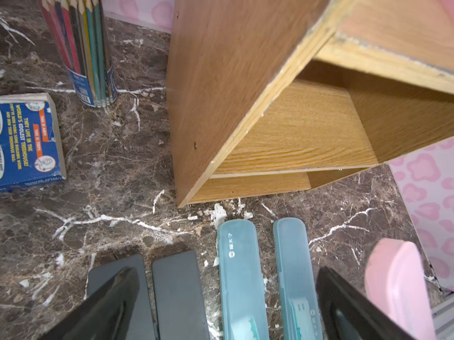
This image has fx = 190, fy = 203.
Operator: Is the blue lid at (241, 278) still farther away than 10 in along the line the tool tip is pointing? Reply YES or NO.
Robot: NO
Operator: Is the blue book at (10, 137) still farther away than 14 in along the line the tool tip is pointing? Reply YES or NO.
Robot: NO
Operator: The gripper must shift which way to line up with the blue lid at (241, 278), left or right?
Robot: right
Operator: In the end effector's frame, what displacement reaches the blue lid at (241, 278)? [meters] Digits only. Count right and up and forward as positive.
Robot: (0.026, -0.216, 0.151)
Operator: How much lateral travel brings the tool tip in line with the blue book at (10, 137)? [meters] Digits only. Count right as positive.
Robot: -0.302
